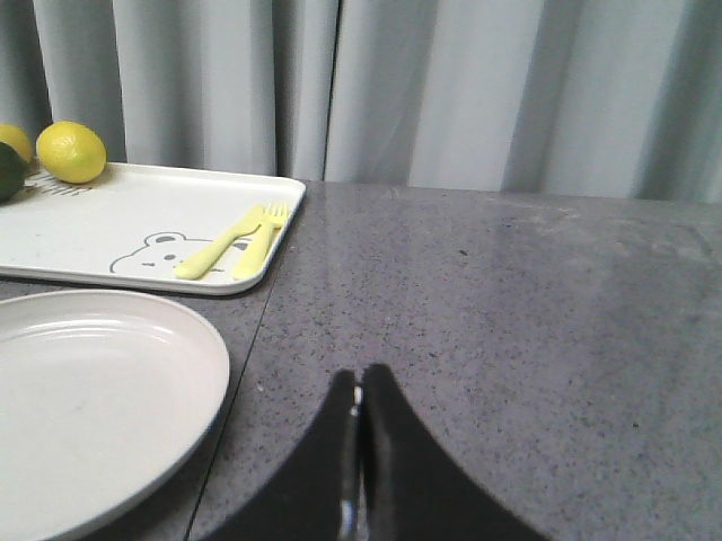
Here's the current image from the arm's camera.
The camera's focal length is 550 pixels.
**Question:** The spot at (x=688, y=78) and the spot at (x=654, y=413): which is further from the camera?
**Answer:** The spot at (x=688, y=78)

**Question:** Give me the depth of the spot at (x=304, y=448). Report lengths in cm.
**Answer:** Roughly 8.3 centimetres

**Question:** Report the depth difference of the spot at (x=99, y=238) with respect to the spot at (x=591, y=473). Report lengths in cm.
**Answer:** Roughly 21.2 centimetres

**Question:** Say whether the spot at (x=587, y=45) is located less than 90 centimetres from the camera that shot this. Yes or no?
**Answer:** Yes

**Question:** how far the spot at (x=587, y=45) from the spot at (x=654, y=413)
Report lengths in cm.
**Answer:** Roughly 48.4 centimetres

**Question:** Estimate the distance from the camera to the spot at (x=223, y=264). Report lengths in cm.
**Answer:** Roughly 47.1 centimetres

